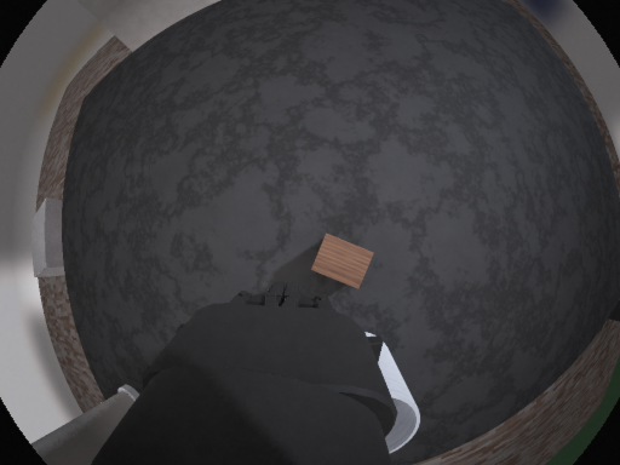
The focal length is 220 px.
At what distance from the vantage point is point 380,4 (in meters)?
0.25

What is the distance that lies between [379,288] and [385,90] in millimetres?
255

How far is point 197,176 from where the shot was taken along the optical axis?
0.848 feet

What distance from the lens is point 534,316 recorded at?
0.19 meters

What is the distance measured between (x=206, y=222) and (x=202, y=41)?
387 mm

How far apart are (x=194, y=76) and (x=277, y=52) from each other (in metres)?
0.15

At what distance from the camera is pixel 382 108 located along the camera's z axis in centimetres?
23.7

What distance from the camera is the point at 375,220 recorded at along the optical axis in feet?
0.76

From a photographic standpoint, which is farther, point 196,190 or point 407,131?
point 196,190

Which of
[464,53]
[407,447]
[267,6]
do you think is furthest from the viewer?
[267,6]

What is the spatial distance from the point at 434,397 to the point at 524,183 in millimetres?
337

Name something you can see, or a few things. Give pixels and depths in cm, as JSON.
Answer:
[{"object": "block", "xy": [342, 260], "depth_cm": 18.3}]

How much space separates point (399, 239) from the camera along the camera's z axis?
0.23 meters

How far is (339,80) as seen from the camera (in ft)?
0.81

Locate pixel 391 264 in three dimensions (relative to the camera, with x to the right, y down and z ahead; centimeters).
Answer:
(8.9, 3.5, 22.6)

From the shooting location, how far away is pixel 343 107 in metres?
0.24

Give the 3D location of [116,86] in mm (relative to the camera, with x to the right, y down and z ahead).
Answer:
(-506, -382, 316)

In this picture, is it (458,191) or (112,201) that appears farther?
(112,201)
